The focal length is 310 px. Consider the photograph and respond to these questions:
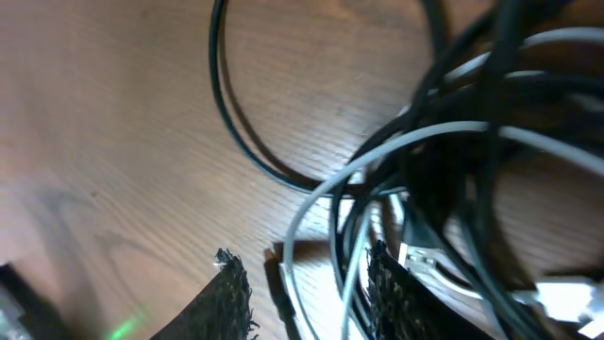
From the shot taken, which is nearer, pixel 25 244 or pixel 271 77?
pixel 271 77

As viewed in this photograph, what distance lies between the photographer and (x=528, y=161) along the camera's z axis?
0.335 feet

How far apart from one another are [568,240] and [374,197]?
2.56 inches

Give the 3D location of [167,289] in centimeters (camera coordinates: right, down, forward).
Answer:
(-10.1, 9.3, 23.4)

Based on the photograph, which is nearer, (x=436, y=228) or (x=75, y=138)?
(x=436, y=228)

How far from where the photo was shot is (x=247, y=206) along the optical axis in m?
0.171

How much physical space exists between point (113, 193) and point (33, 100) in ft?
0.433

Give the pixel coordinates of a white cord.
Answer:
[423,132]

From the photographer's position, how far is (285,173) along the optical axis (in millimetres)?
154

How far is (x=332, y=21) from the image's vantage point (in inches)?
4.92

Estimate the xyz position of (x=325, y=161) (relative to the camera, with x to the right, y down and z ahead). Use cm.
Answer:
(1.2, -0.3, 14.1)

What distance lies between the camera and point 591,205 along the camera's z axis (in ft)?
0.317

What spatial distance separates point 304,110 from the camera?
5.53 inches

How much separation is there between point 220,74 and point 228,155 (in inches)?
1.71

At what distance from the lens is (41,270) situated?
36.8cm

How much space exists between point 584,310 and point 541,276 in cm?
1.5

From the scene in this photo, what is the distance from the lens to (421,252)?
12.0 centimetres
